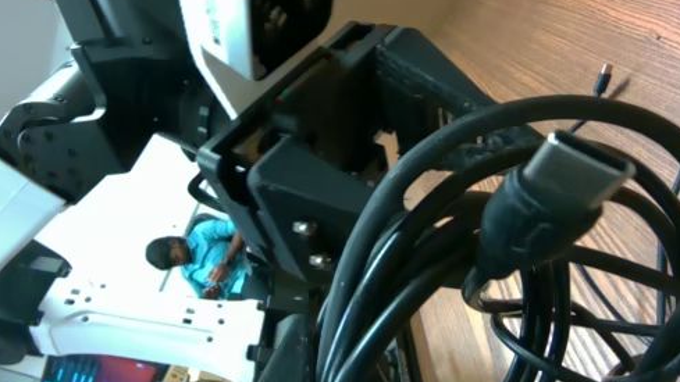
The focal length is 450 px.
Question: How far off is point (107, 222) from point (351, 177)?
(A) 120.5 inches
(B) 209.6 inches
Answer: (A) 120.5 inches

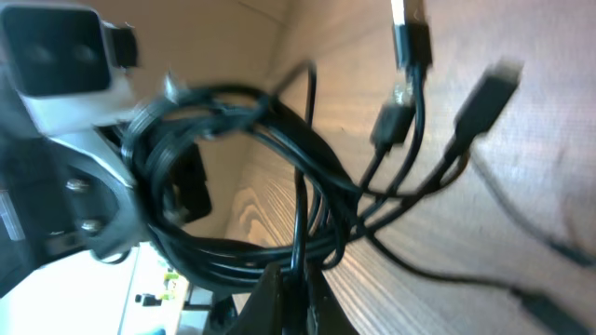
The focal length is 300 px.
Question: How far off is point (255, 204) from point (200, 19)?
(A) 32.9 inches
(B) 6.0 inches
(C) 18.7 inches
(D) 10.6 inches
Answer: (C) 18.7 inches

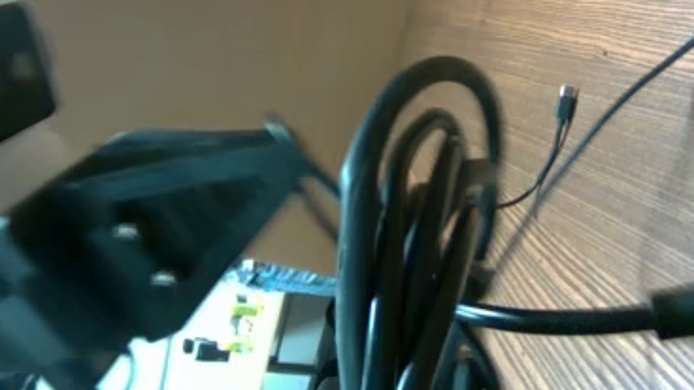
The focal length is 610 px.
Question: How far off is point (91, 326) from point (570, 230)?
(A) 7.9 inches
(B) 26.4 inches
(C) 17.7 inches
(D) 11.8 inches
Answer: (D) 11.8 inches

